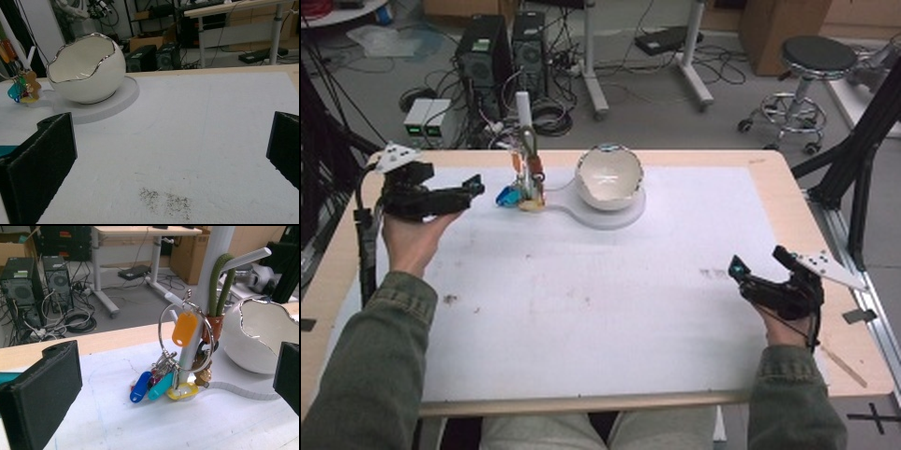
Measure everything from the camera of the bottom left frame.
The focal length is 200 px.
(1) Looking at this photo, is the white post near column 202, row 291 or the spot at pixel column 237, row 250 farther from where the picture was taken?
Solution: the spot at pixel column 237, row 250
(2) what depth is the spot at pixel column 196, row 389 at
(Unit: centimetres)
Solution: 29.0 centimetres
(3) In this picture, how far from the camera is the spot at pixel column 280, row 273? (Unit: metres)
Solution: 2.870 metres
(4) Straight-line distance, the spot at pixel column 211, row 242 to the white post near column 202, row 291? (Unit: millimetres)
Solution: 47 millimetres
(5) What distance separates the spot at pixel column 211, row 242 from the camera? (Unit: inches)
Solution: 7.3 inches
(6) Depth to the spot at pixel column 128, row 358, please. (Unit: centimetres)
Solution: 35.1 centimetres
